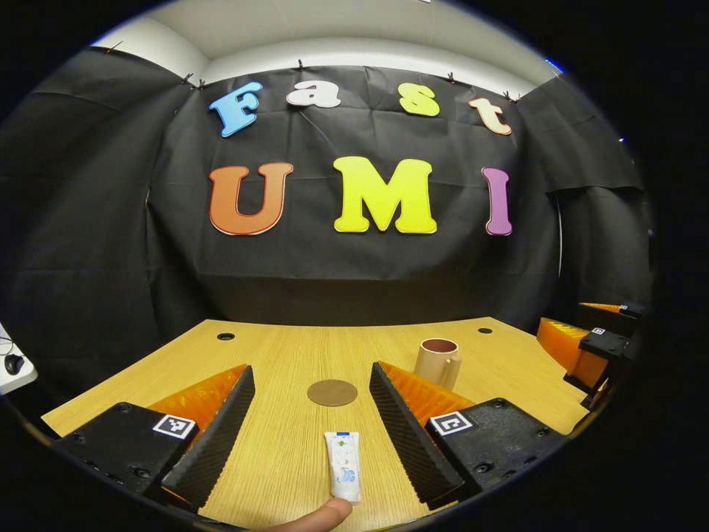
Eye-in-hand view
Looking at this photo, what's the depth of the beige cup? Answer in millimetres. Answer in JSON. Answer: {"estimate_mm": 360}
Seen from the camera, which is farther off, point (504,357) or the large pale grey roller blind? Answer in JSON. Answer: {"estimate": null}
The wooden desktop at (287,355): more than 1000 mm from the lens or not? Answer in JSON. Answer: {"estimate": false}
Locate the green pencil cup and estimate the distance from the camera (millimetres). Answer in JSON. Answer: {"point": null, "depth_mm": null}
Could you work out the distance between point (216,115) and point (241,222)? Answer in millimetres. Answer in JSON. Answer: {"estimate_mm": 613}
So how far away from us is the round brown coaster in this picture? Answer in millimetres. Answer in JSON. Answer: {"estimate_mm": 365}
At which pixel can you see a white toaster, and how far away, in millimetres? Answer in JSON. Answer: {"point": null, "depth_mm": null}
